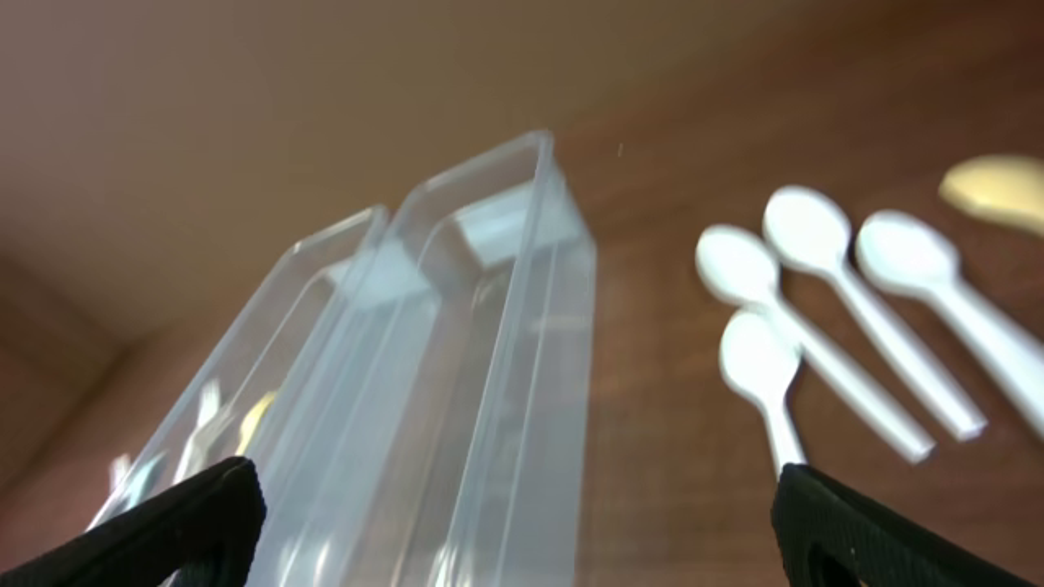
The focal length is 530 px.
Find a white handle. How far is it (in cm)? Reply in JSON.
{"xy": [915, 364], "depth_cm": 22.9}
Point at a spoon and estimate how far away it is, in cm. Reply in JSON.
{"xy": [806, 222], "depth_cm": 30.6}
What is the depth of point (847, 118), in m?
0.365
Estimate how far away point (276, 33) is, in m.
0.565
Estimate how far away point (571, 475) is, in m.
0.281
